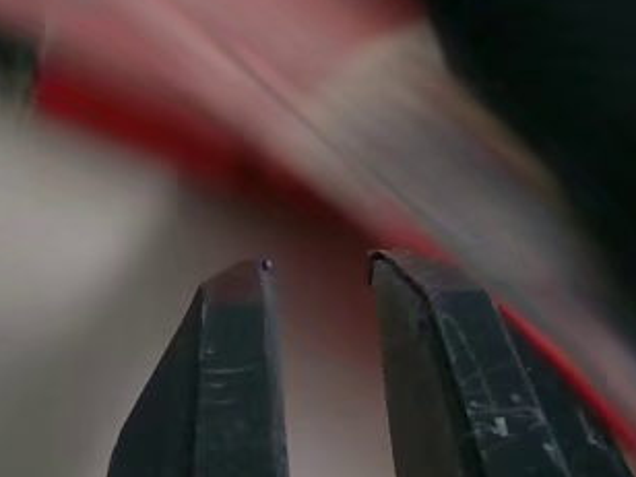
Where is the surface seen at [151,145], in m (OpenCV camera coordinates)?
(-0.035, -0.020, 0.171)

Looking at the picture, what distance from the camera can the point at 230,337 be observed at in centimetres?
7.6

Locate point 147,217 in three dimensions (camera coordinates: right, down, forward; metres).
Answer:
(-0.036, -0.004, 0.171)

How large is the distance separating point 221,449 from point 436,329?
0.080 feet

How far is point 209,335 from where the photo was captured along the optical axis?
0.08m

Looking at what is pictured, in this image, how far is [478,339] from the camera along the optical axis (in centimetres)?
7.7

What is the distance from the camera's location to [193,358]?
0.07 m

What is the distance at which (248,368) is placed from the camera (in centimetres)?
7.2

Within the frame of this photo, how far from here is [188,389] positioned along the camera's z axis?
0.232 feet

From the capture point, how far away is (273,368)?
72 mm

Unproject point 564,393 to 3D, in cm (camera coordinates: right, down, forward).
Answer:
(2.1, 1.3, 7.3)

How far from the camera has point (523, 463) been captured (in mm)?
65

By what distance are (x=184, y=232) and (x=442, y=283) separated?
0.311 feet

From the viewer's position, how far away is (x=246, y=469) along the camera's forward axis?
63 mm
